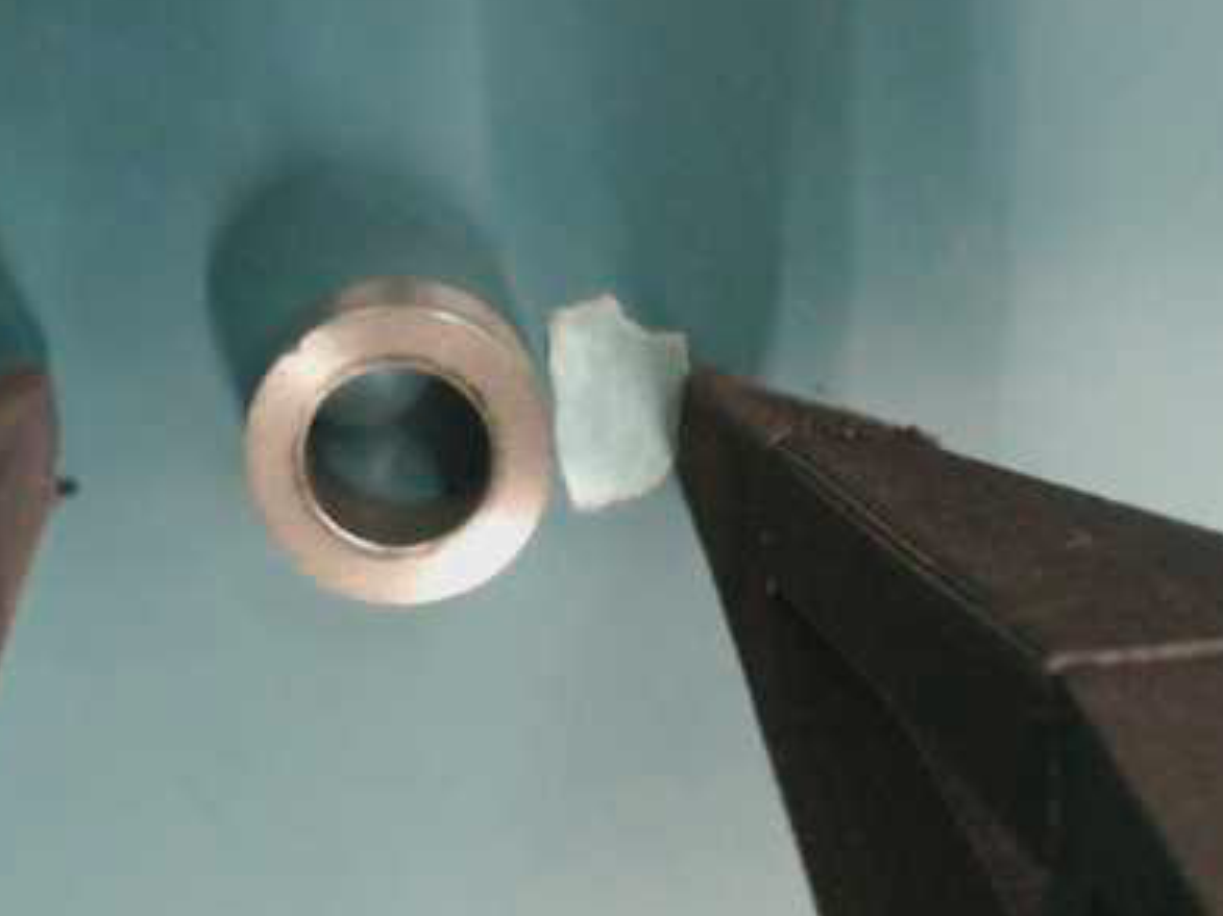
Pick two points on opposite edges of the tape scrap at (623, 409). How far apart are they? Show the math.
Actual size ≈ 1.8 cm
Edge pixels: (612, 294), (632, 499)
Apparent size = √((632 − 612)² + (499 − 294)²) = 206 px
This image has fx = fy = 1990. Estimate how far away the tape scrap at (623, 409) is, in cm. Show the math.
Depth = focal length × actual size ÷ apparent size = 1990 × 1.8 ÷ 206 = 17.4 cm
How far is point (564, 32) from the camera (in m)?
0.157
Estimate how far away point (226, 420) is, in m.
0.165
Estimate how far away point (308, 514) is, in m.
0.158
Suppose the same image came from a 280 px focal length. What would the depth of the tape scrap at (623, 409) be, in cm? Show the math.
Depth = focal length × actual size ÷ apparent size = 280 × 1.8 ÷ 206 = 2.4 cm
